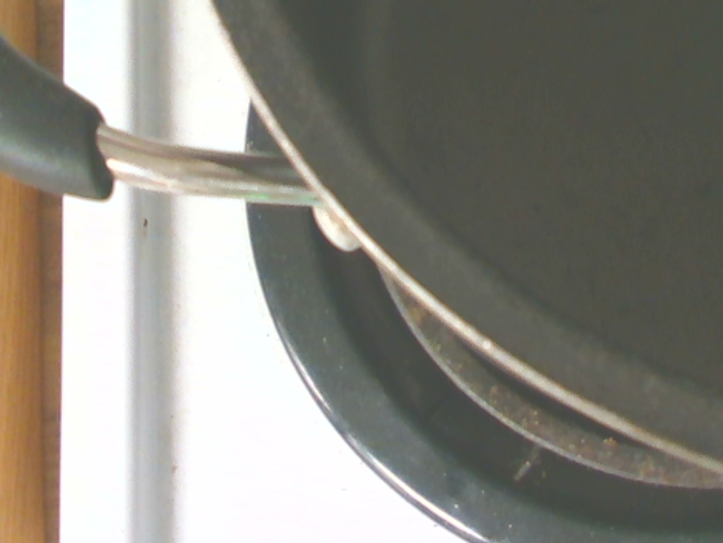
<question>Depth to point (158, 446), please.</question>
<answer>220 millimeters</answer>
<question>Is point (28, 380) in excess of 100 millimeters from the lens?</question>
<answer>yes</answer>
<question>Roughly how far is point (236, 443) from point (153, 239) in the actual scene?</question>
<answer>51 millimeters</answer>
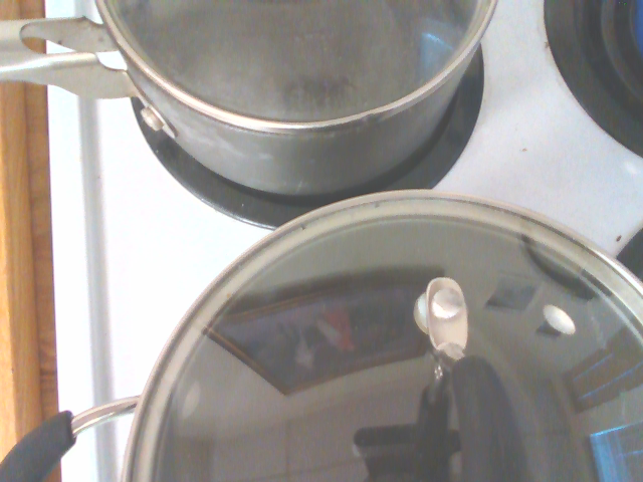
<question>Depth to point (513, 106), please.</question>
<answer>343 millimeters</answer>
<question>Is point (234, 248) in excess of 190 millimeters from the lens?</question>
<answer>yes</answer>
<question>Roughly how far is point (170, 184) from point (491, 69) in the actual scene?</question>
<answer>191 millimeters</answer>
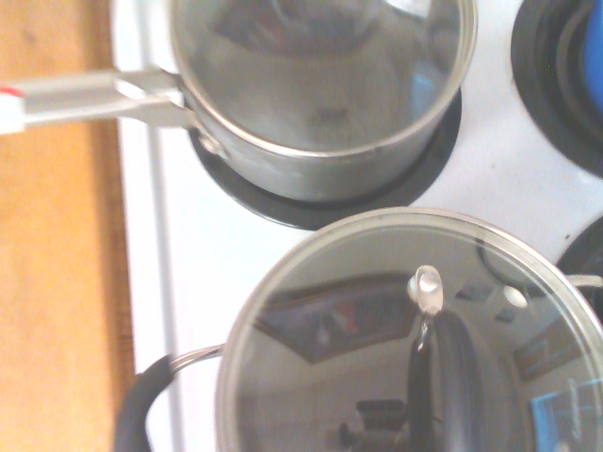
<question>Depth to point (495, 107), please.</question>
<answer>412 millimeters</answer>
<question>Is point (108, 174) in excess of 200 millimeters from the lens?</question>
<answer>yes</answer>
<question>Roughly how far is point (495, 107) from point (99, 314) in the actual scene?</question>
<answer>303 millimeters</answer>
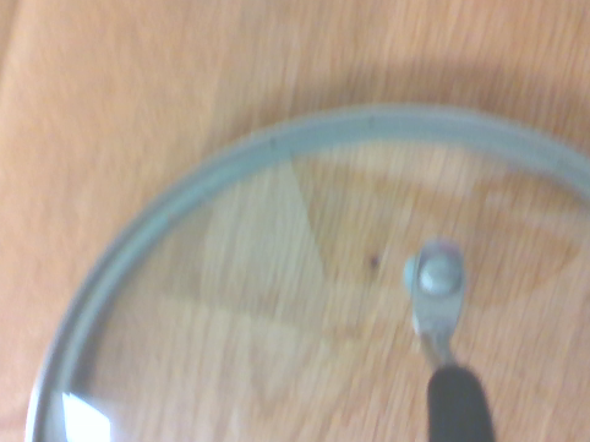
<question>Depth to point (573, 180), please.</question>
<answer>189 millimeters</answer>
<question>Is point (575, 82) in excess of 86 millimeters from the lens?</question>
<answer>yes</answer>
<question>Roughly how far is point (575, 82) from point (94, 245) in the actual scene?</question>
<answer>128 millimeters</answer>
